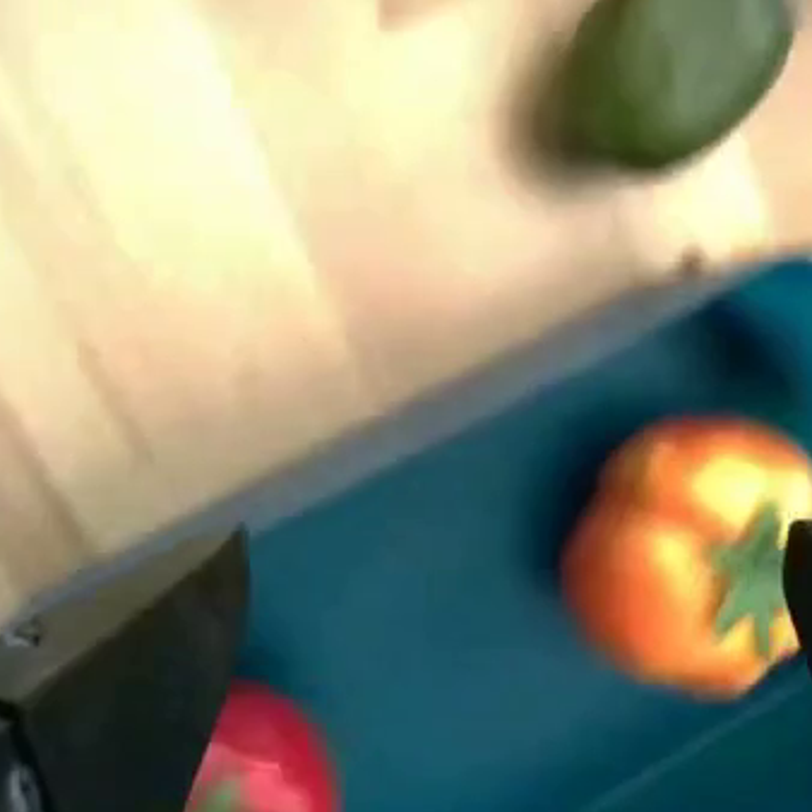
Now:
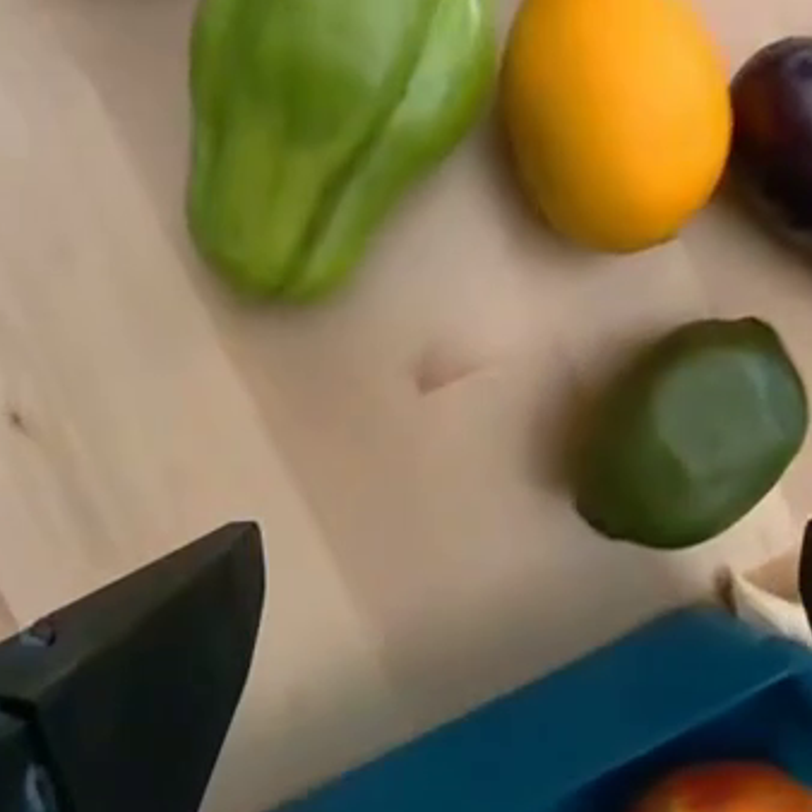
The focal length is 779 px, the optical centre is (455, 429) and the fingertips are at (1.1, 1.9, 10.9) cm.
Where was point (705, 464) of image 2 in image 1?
[703, 49]
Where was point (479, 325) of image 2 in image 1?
out of view
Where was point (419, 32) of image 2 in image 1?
out of view
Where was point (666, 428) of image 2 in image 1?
[662, 16]
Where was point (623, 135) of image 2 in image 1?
out of view
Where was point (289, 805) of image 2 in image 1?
[247, 484]
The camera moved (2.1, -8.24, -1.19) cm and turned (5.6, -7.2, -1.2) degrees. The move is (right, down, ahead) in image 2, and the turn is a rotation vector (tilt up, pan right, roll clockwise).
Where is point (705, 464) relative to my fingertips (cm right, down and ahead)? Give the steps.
In image 1: (703, 49)
Lens distortion: small
Without the rotation = (703, 49) rotated by (-5.6, 7.2, 1.2) degrees = (810, 130)
Disparity in y = 130 - 464 = -334 px
Pixels from centre = 130 - 429 = -299 px
Depth = (focal length × move down - pixels from centre × move ahead) / disparity = (779 × (-8.24) - (-299) × (-1.19)) / (-334) = (-6418.96 - 355.81) / (-334) = -6774.77 / (-334) = 20.3 cm
Right of the camera = (x - centre x) × depth / focal length = (705 - 455) × 20.3 / 779 = 6.5 cm
Down from the camera = (y - centre y) × depth / focal length = (464 - 429) × 20.3 / 779 = 0.9 cm
Offset = (right, down, depth) - fingertips = (6.5, 0.9, 20.3) - (1.1, 1.9, 10.9) = (5.4, -1.0, 9.4) cm
Between the fingers? no
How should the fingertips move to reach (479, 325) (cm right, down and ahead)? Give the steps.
In image 1: out of view, so can't triangulate
Depth ≈ 24.0 cm
Right of the camera = (x - centre x) × depth / focal length = (479 - 455) × 24.0 / 779 = 0.7 cm
Down from the camera = (y - centre y) × depth / focal length = (325 - 429) × 24.0 / 779 = -3.2 cm
Offset = (right, down, depth) - fingertips = (0.7, -3.2, 24.0) - (1.1, 1.9, 10.9) = (-0.4, -5.1, 13.1) cm
Between the fingers? no
